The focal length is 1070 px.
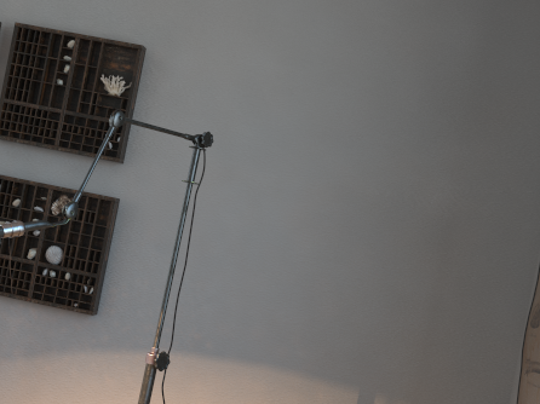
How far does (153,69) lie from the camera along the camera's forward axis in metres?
3.80

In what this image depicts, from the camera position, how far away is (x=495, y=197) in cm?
365

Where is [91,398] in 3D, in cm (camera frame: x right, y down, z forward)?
(-62, 69, 370)

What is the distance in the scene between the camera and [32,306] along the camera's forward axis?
3.75 meters

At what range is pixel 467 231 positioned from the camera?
3645 millimetres

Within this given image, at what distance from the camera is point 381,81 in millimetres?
3722

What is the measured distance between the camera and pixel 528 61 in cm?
369

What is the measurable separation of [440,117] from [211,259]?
920mm

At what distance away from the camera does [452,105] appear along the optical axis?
369 cm

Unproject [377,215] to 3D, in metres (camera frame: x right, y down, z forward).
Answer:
(0.36, 0.05, 3.68)

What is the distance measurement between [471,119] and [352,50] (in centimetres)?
47

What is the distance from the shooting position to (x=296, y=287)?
3.68 metres

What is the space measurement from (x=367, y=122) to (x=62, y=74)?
42.6 inches

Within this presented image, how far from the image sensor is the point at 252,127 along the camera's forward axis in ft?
12.3

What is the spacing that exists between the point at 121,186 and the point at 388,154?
3.06 feet

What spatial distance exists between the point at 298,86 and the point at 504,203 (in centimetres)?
81

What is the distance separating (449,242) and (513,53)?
26.6 inches

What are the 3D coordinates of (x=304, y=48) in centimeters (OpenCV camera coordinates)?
(12, -53, 376)
